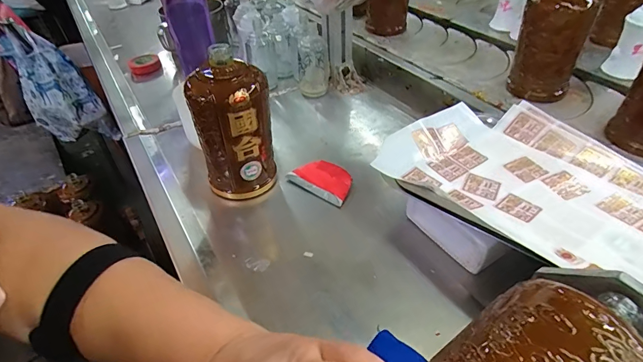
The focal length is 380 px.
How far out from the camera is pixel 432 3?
875 millimetres

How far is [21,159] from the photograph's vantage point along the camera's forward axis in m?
1.40

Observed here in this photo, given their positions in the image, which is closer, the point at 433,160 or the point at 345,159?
the point at 433,160

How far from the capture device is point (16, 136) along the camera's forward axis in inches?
57.10

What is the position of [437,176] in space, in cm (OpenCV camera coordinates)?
(13.1, -0.5, 42.4)

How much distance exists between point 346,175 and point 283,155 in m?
0.10

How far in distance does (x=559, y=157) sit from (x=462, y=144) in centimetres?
11.2

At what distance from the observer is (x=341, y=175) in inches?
19.85

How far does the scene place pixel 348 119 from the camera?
64.3cm

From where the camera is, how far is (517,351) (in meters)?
0.20

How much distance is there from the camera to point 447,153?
1.484 feet

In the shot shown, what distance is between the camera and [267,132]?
1.507 feet

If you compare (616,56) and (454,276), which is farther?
(616,56)

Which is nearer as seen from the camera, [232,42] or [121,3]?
[232,42]

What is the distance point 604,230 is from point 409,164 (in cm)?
19.4

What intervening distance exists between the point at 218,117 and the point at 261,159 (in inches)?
3.25

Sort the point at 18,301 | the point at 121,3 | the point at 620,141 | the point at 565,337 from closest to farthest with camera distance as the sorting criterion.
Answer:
the point at 565,337 → the point at 18,301 → the point at 620,141 → the point at 121,3

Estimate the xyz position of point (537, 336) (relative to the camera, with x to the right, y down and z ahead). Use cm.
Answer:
(11.4, 8.2, 19.9)

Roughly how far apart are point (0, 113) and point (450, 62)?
50.73 inches

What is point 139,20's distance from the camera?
111.1 centimetres

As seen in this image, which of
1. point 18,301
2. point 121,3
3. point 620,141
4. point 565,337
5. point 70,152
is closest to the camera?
point 565,337

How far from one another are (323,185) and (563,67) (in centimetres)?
40.6

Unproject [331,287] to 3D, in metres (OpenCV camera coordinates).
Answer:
(0.011, 0.112, 0.395)
